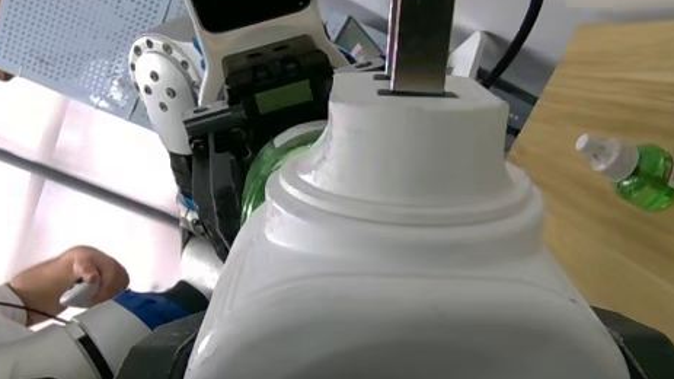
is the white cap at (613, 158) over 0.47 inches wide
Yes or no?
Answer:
Yes.
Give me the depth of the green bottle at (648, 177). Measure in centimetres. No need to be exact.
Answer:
The green bottle at (648, 177) is at a depth of 42 centimetres.
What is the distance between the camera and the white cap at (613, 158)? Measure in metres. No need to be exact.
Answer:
The range from the camera to the white cap at (613, 158) is 0.42 metres.
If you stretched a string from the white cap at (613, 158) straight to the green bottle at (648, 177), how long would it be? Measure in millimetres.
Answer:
The distance separating the white cap at (613, 158) and the green bottle at (648, 177) is roughly 30 millimetres.
